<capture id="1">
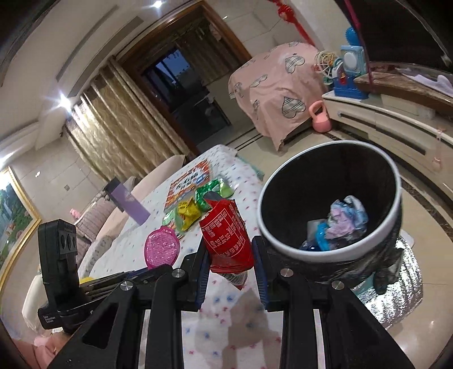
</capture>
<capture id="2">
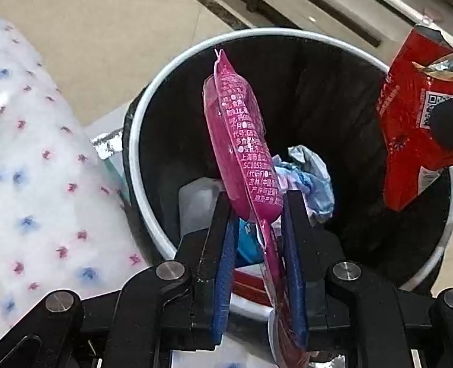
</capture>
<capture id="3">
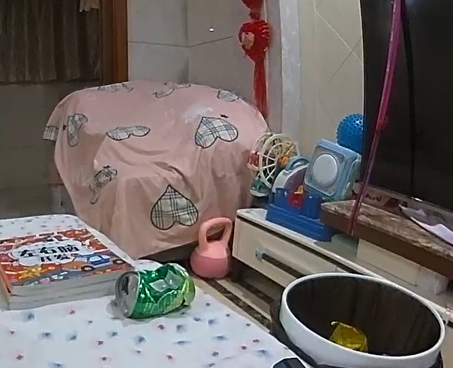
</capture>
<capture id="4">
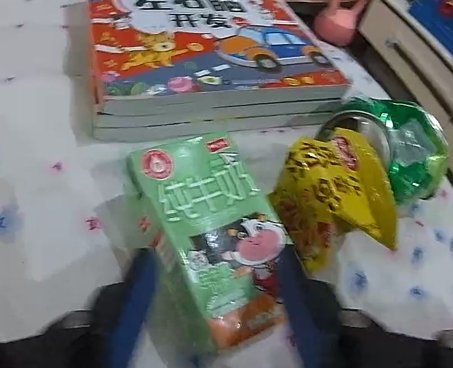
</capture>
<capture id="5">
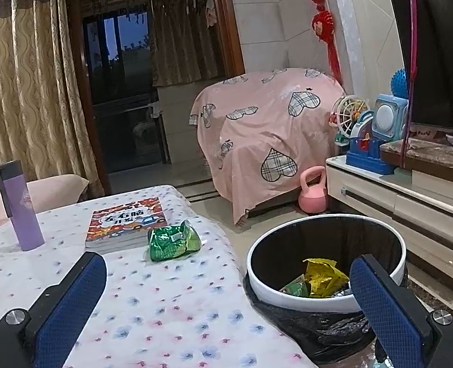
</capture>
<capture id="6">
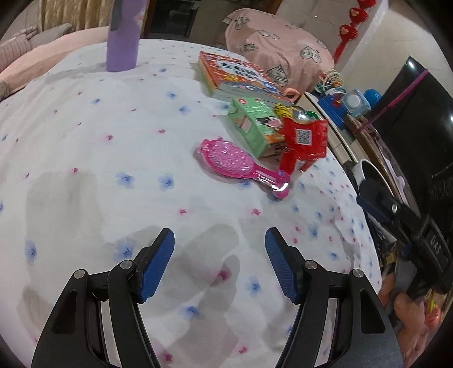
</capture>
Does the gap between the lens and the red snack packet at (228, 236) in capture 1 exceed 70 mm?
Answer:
Yes
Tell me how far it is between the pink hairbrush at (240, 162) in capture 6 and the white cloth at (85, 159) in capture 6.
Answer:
160 mm
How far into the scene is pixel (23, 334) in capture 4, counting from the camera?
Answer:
112 mm
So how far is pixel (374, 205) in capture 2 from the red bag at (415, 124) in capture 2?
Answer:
157 mm
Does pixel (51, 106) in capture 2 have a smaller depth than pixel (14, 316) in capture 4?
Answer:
No
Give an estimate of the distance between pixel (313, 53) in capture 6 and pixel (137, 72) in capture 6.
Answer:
1526 mm
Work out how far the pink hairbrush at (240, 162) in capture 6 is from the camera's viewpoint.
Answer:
178 mm
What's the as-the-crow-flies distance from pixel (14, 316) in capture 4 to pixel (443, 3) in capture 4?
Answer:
1298 mm
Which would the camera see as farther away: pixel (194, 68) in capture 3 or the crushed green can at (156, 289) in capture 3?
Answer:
Pixel (194, 68) in capture 3
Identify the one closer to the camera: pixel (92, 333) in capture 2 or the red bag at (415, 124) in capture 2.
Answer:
Pixel (92, 333) in capture 2
